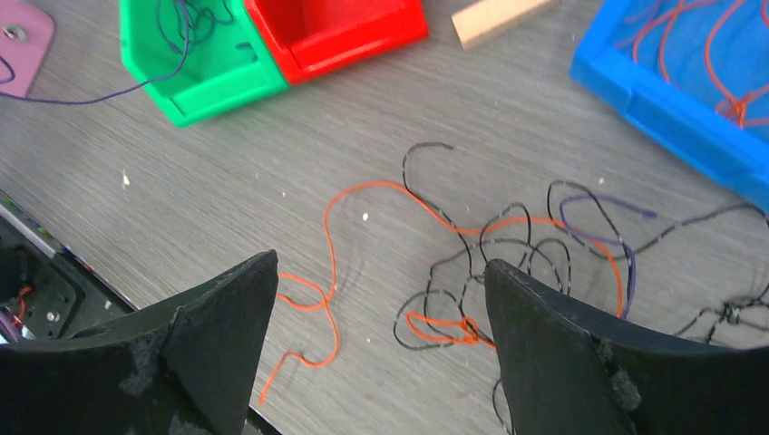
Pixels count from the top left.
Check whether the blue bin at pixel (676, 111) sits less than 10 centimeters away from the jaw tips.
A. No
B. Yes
A.
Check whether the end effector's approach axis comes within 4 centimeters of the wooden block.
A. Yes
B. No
B.
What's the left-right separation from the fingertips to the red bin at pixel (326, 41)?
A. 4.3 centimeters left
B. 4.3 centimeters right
A.
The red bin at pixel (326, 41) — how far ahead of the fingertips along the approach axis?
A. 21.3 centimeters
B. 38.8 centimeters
A.
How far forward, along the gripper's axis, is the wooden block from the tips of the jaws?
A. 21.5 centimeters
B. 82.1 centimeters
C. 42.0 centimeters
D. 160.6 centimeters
A.
